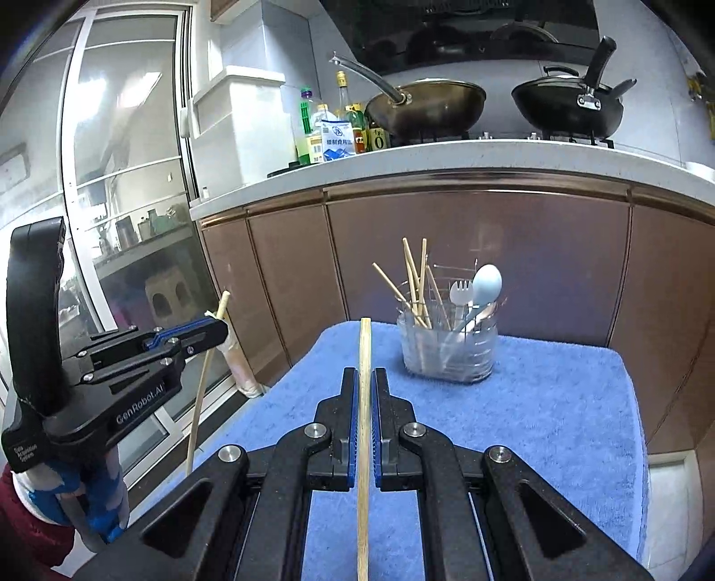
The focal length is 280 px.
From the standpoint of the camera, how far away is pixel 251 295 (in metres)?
0.762

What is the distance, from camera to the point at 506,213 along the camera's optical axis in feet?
1.203

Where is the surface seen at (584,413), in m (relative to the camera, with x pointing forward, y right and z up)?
(0.259, 0.295, -0.146)

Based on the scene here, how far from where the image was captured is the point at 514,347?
1.367ft

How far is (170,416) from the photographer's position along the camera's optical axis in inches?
35.40

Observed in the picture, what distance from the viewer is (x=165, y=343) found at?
5.37 inches

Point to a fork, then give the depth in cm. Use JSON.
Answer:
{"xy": [458, 293], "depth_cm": 30.3}

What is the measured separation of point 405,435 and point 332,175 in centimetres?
48.4

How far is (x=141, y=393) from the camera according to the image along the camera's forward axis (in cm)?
8.9

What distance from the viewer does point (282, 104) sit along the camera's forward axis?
634mm

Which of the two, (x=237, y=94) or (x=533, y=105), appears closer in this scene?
(x=533, y=105)

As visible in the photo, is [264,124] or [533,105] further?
[264,124]

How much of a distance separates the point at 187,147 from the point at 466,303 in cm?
114.8

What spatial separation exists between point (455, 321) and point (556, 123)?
547mm

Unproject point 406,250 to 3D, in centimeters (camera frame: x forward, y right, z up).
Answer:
(38.9, 6.2, 7.8)

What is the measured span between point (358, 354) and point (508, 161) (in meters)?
0.408

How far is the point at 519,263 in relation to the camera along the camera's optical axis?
1.288 ft

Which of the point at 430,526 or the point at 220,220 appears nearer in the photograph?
the point at 430,526
